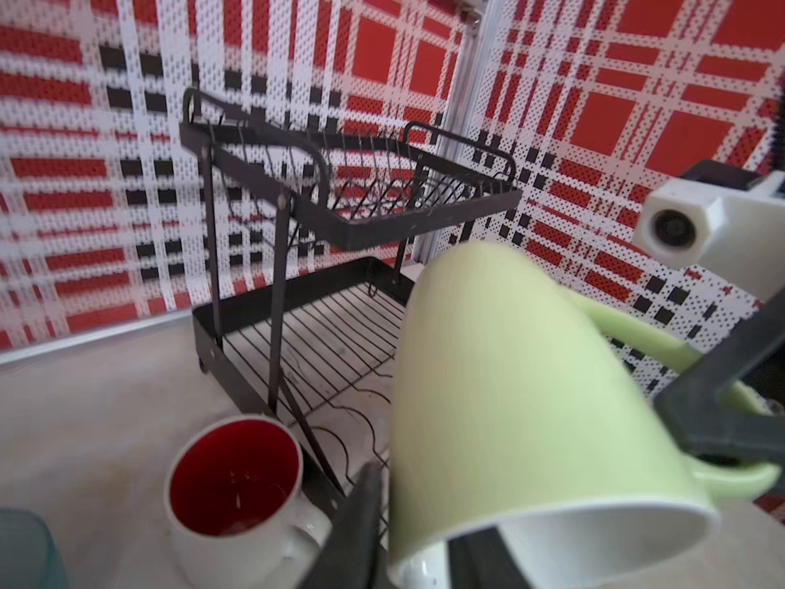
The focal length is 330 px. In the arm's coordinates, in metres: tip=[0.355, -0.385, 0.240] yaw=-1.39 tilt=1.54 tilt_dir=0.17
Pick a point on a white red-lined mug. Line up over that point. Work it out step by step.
White red-lined mug: pixel (236, 479)
Where the gripper would land: below the picture
Gap right in the picture ~ -0.101 m
Gap up in the picture ~ 0.114 m
Picture right, in the arm's axes = (cos(yaw), sin(yaw)) = (cos(-1.39), sin(-1.39)) = (0.180, -0.984)
Picture up, in the arm's axes = (-sin(yaw), cos(yaw)) = (0.984, 0.180)
Move = gap right * picture right + gap up * picture up = -0.101 * (0.180, -0.984) + 0.114 * (0.984, 0.180) = (0.094, 0.120) m
New position = tip + move = (0.355, -0.385) + (0.094, 0.120) = (0.449, -0.265) m
Length of the move = sqrt(0.094**2 + 0.120**2) = 0.152 m
Lined up already (within 0.02 m)? 0.152 >= 0.02, so no
